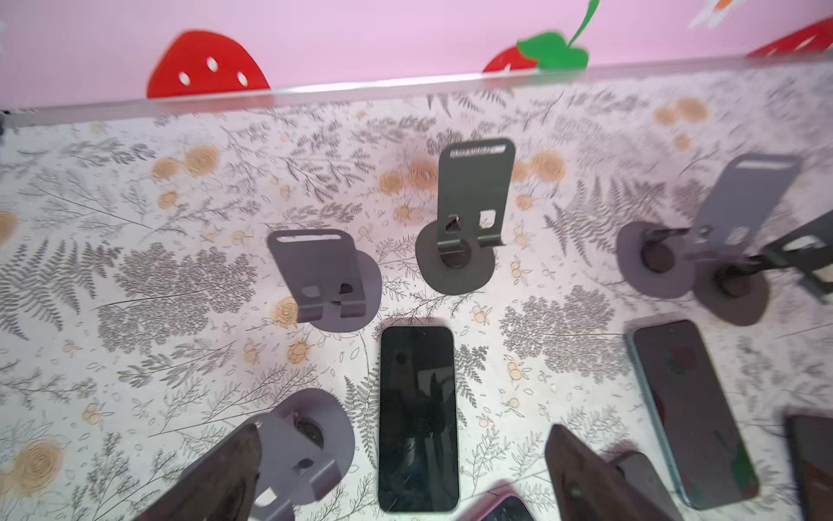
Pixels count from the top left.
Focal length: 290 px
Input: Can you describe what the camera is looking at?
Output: Several grey phone stands and dark-screened phones are set out on a surface printed with ferns, leaves and orange flowers. Behind it is a pink backdrop with red strawberries, and two dark gripper fingers reach in from the bottom edge.
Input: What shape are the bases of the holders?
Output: They are flat and rounded, close to circular.
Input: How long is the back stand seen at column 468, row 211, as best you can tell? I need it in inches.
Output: approximately 5.8 in
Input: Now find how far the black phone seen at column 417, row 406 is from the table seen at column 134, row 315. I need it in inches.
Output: approximately 11.5 in
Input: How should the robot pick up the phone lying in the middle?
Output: Grip it gently by its long sides.
